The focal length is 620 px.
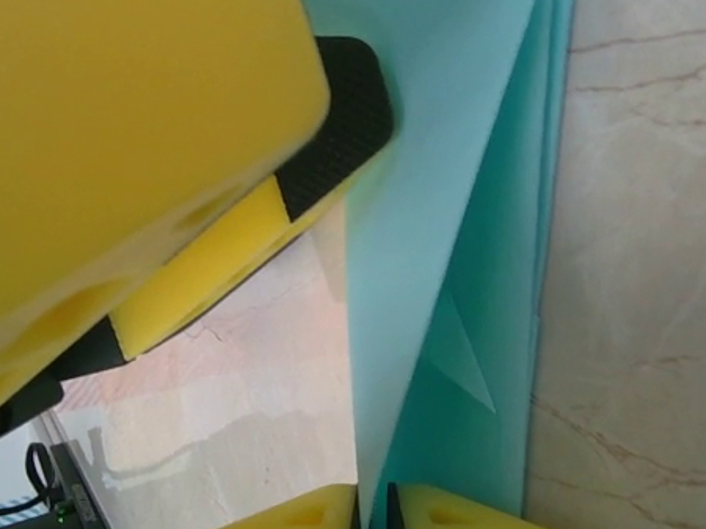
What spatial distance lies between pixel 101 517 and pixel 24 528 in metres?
0.05

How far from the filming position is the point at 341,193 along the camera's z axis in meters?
0.10

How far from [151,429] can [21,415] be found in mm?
143

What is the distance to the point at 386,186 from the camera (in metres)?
0.10

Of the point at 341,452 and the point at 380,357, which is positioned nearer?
the point at 380,357

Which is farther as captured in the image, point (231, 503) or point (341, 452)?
point (231, 503)

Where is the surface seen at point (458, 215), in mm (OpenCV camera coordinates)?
(14, -7, 83)

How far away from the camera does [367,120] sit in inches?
3.52

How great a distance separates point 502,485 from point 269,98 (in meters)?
0.06

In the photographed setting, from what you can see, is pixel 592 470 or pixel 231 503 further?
pixel 231 503

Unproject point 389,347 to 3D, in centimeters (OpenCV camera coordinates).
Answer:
(0.6, 1.3, 9.7)

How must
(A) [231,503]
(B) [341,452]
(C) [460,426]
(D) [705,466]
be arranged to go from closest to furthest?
(D) [705,466]
(C) [460,426]
(B) [341,452]
(A) [231,503]

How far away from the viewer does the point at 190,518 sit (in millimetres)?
211

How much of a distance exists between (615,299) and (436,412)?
0.111 feet

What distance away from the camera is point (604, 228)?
0.07 m

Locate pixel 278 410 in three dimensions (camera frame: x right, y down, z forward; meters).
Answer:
(-0.017, 0.034, 0.143)

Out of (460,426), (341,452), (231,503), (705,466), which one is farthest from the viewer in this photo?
(231,503)

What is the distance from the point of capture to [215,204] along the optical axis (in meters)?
0.05

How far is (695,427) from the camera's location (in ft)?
0.20

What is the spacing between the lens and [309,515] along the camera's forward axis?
0.256ft

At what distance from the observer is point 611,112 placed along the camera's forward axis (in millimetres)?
65

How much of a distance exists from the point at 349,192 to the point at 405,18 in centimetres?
3.0

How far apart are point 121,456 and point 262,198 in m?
0.24
